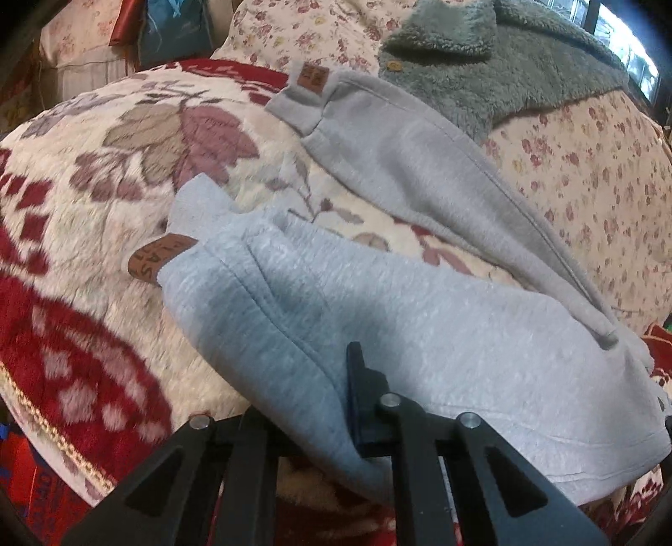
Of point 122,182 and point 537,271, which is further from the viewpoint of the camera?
point 537,271

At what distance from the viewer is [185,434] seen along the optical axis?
0.210 feet

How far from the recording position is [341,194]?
1.011ft

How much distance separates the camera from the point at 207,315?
0.269 ft

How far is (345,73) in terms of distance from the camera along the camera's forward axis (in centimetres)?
25.8

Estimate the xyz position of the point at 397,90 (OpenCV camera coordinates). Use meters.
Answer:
(0.084, -0.255, 0.266)

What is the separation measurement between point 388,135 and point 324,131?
83mm

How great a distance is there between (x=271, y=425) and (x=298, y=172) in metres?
0.27

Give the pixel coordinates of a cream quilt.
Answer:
[596, 176]

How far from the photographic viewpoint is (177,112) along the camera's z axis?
17.3 cm

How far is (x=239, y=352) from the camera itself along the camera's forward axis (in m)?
0.08

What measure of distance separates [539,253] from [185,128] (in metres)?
0.45

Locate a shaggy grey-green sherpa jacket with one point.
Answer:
(504, 71)

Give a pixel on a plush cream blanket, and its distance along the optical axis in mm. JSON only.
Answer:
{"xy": [126, 176], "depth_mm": 131}

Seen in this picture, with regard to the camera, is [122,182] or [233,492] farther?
[122,182]

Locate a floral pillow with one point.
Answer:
[80, 46]

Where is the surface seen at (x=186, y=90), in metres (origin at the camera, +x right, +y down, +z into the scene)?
(-0.172, -0.223, 0.200)

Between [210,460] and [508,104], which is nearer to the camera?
[210,460]

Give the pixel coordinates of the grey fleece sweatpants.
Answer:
[420,328]

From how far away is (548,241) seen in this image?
271 mm

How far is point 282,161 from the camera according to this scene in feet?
0.84

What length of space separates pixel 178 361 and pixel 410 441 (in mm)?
143
